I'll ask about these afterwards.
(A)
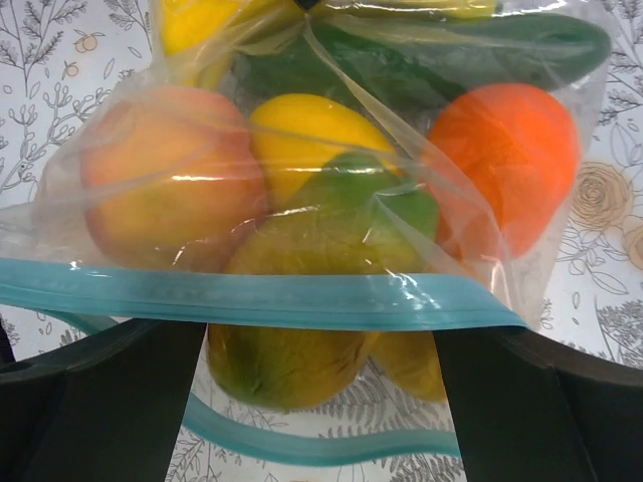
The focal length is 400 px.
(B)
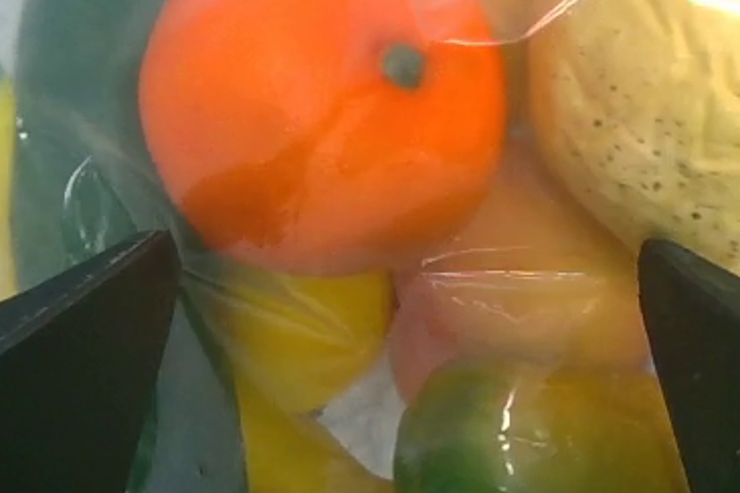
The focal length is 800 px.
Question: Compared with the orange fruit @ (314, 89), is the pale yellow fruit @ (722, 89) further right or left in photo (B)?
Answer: right

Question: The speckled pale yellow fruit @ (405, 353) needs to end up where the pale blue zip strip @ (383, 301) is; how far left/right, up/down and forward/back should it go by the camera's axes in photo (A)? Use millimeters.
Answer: 17 millimetres to the left, 28 millimetres up, 53 millimetres back

